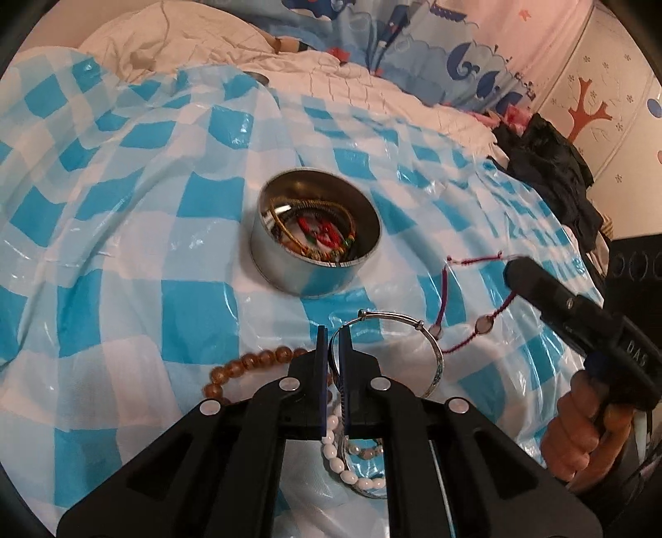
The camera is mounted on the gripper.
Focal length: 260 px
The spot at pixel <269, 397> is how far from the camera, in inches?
Estimated at 2.8 in.
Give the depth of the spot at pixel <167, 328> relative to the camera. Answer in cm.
13.8 cm.
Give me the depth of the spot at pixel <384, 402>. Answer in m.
0.070 m from the camera.
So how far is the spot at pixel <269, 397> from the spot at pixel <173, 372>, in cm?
About 9.9 cm, straight-line.
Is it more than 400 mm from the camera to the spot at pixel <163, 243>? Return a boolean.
False
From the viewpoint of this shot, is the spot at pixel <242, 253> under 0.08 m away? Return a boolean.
False
